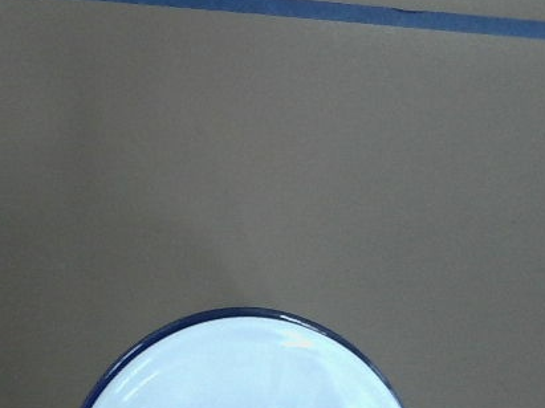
Question: camera to the surface at <432, 253> distance pls
(Unit: cm)
Answer: Roughly 30.6 cm from the viewpoint.

Question: From where this photo was taken, how far away is the surface at <98, 17> in cm?
Answer: The camera is 29.4 cm from the surface at <98, 17>.

Question: Between the surface at <432, 253> and the surface at <495, 106>, what's the distance in cm?
Answer: approx 8.2 cm

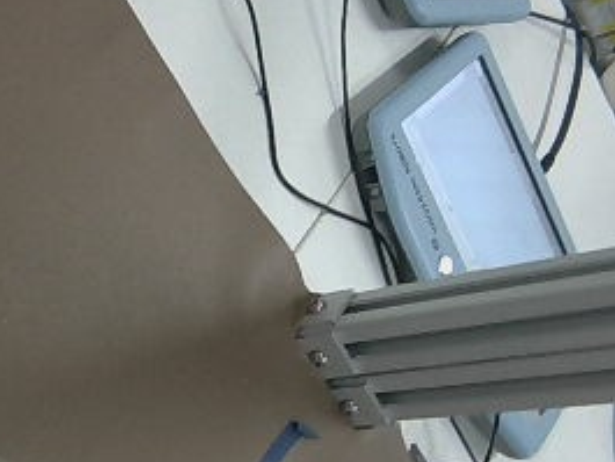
Question: camera to the surface at <189, 196> distance pls
(Unit: cm)
Answer: Roughly 49.4 cm from the viewpoint.

Question: From where this photo was taken, how far away is the surface at <581, 309> in cm?
Answer: The camera is 46.9 cm from the surface at <581, 309>.

Question: Between the surface at <551, 35> and the surface at <189, 196>, what's the distance in cm?
Answer: approx 62.8 cm

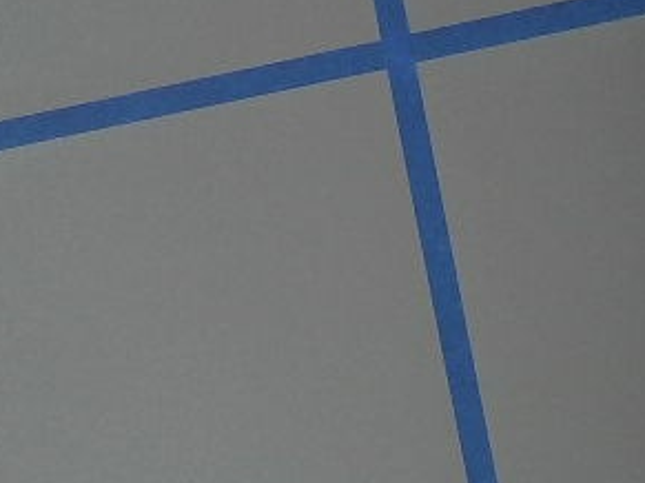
Question: camera to the surface at <544, 311> distance pls
(Unit: cm)
Answer: Roughly 34.7 cm from the viewpoint.

Question: From where this photo was taken, how far away is the surface at <417, 320> in cm?
Answer: The camera is 35.0 cm from the surface at <417, 320>.

Question: Between the surface at <544, 311> and the surface at <65, 386>, what's the distance in cm?
Answer: approx 16.7 cm

